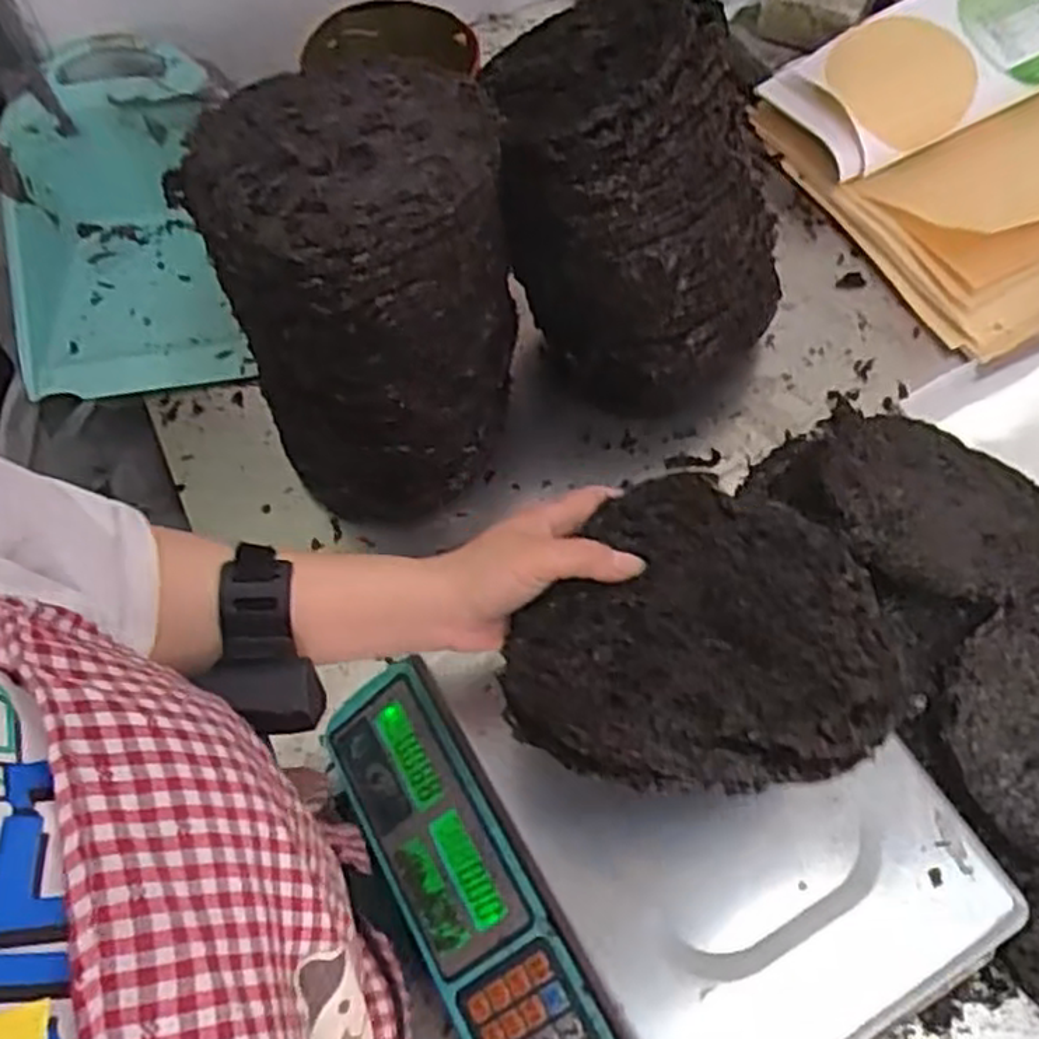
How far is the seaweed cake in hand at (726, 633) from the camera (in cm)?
45.4
